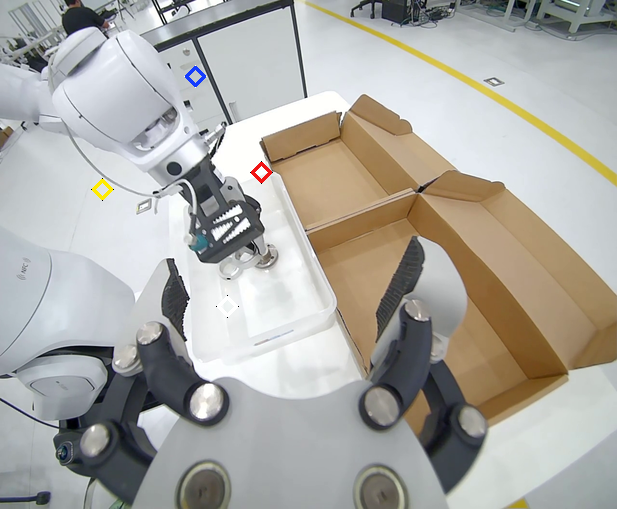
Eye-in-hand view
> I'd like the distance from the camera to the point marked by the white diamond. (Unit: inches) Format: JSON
{"value_in": 16.7}
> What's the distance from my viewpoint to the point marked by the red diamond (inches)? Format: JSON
{"value_in": 24.0}
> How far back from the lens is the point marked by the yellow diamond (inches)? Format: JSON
{"value_in": 74.8}
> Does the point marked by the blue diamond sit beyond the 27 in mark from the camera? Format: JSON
{"value": true}
